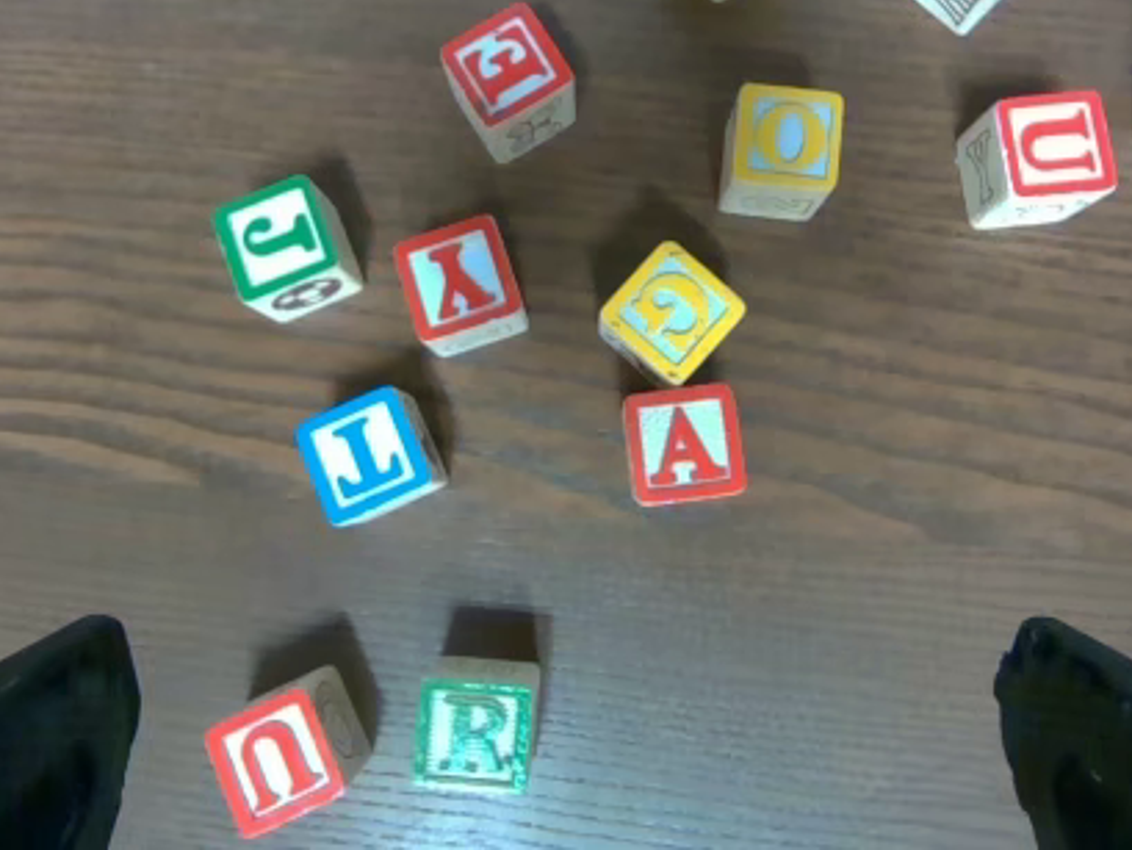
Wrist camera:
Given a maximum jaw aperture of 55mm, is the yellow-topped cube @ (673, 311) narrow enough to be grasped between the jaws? Yep.
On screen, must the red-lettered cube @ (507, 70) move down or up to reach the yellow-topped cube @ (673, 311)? Down.
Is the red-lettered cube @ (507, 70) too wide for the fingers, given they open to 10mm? Yep.
